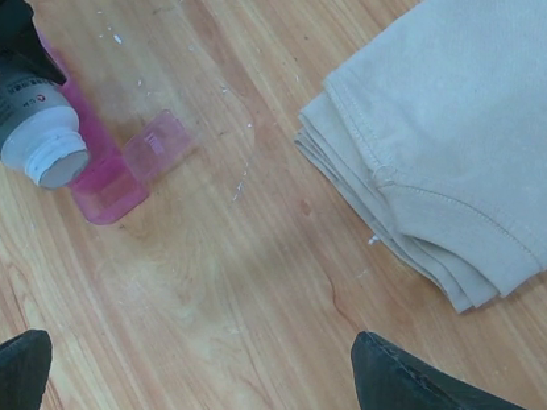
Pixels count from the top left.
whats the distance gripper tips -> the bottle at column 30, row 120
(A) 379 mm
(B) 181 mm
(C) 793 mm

(B) 181 mm

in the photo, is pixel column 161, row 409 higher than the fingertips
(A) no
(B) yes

(A) no

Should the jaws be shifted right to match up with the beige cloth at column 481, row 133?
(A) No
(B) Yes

(B) Yes

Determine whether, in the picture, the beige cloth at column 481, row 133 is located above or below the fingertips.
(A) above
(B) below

(A) above

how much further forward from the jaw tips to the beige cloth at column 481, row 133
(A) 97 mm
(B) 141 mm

(B) 141 mm

